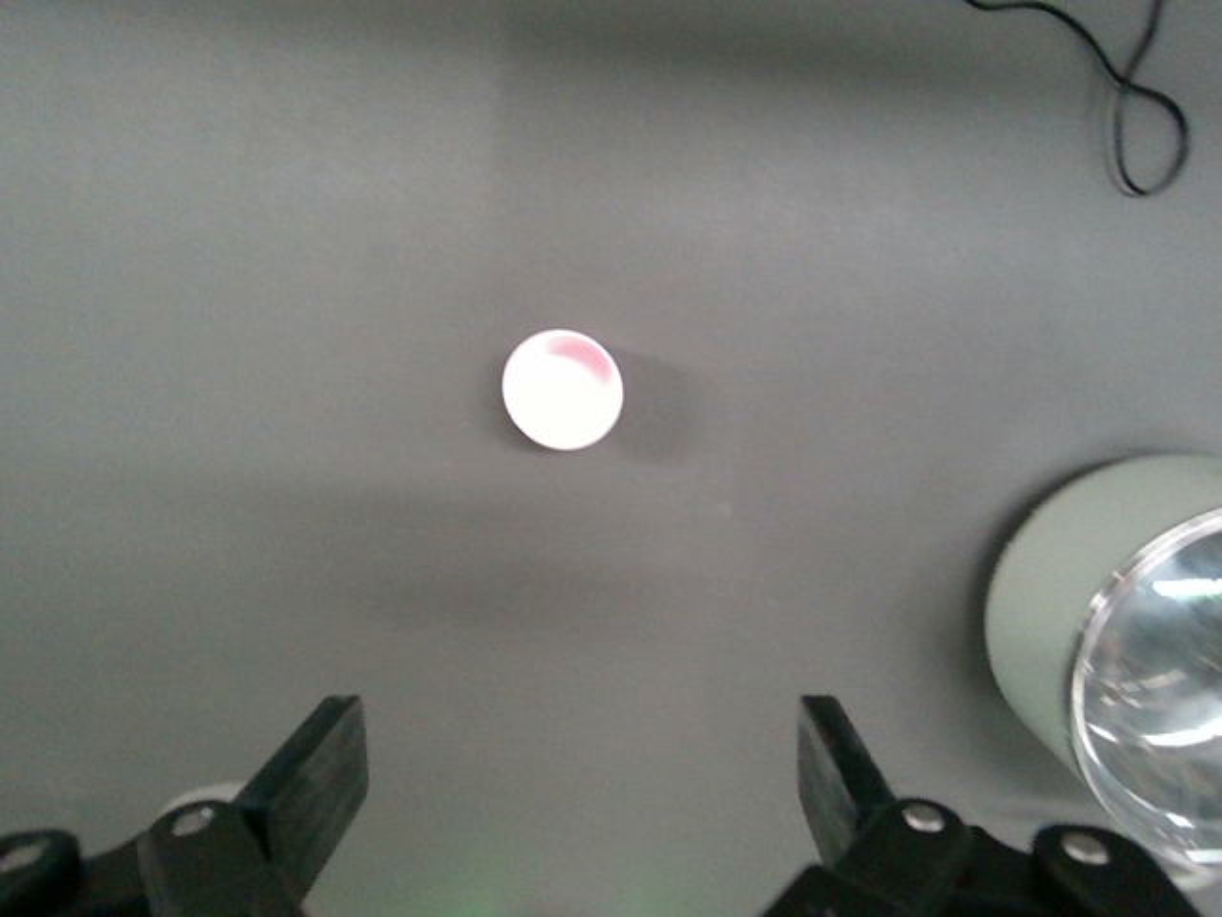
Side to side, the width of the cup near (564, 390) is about 9.0 centimetres.
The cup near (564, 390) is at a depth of 54.6 centimetres.
